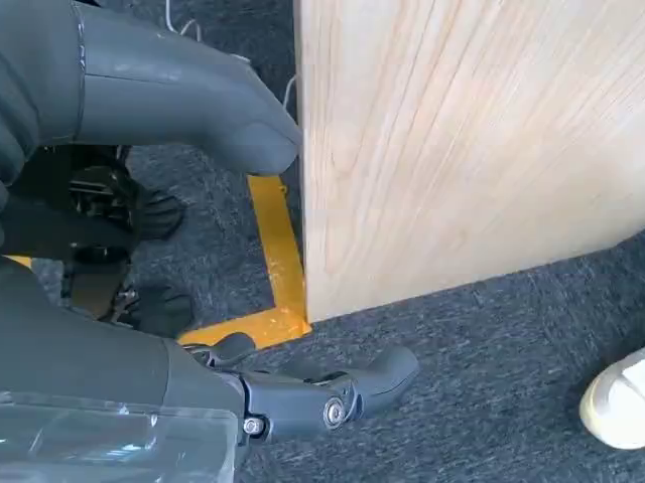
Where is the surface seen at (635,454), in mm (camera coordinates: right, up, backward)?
(504, -344, -718)

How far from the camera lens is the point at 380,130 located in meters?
0.276

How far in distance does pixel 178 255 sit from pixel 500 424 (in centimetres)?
62.1

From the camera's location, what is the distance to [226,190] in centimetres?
85.0

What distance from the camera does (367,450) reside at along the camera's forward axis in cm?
68.0

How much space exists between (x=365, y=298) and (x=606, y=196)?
0.345 m

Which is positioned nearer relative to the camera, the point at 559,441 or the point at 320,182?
the point at 320,182

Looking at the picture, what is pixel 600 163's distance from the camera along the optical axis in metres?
0.426

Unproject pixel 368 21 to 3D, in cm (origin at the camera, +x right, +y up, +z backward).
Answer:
(2.0, 9.8, -19.5)

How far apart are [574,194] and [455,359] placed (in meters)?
0.360

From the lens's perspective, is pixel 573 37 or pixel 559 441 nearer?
pixel 573 37

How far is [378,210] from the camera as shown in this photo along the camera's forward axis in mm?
393

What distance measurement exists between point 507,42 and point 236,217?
656 mm

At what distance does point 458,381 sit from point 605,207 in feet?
1.144

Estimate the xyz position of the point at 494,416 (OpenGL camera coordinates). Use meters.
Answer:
(0.279, -0.285, -0.717)

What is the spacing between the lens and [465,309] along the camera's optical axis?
77.9cm

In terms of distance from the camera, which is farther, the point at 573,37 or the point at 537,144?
the point at 537,144

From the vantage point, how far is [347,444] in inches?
26.83

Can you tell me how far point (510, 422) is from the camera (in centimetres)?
71.7

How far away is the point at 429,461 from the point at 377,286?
11.56 inches

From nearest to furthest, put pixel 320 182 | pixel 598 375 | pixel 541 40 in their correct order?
pixel 541 40, pixel 320 182, pixel 598 375

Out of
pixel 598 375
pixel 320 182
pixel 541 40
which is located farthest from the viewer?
pixel 598 375

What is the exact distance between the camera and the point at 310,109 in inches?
9.41
